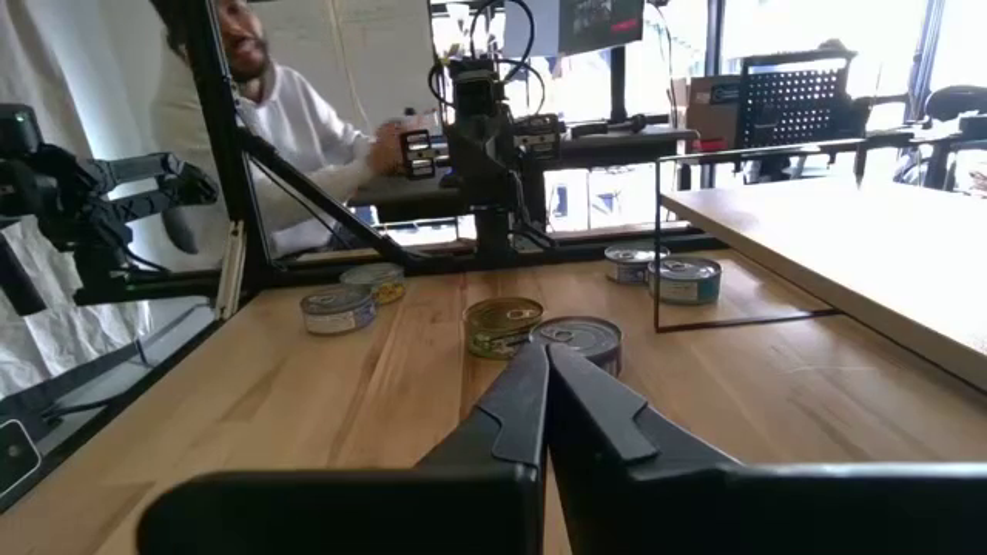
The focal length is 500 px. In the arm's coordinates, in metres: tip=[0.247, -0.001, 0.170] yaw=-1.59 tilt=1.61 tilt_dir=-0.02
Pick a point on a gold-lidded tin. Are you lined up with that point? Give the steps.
Gold-lidded tin: pixel (501, 318)
Spot straight below the gripper: below the image
Gap right in the image ≈ -0.025 m
Gap up in the image ≈ 0.382 m
Image right, in the arm's axes = (cos(yaw), sin(yaw)) = (cos(-1.59), sin(-1.59)) = (-0.019, -1.000)
Image up, in the arm's axes = (-sin(yaw), cos(yaw)) = (1.000, -0.019)
Move = gap right * image right + gap up * image up = -0.025 * (-0.019, -1.000) + 0.382 * (1.000, -0.019) = (0.382, 0.018) m
New position = tip + move = (0.247, -0.001) + (0.382, 0.018) = (0.629, 0.017) m
Distance to move = sqrt(0.382^2 + 0.018^2) = 0.382 m
Lined up (within 0.02 m)? 0.382 >= 0.02, so no
